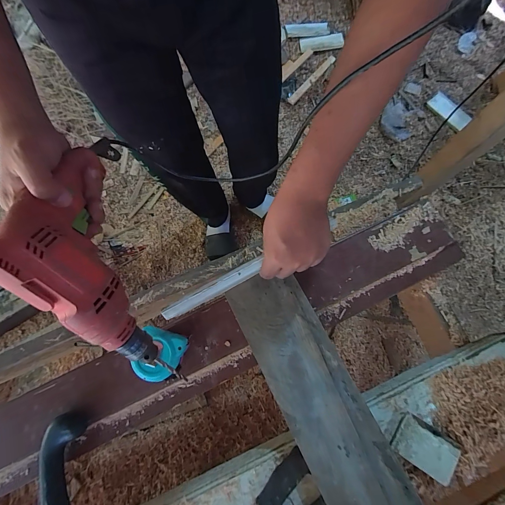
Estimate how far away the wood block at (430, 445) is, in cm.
42.5
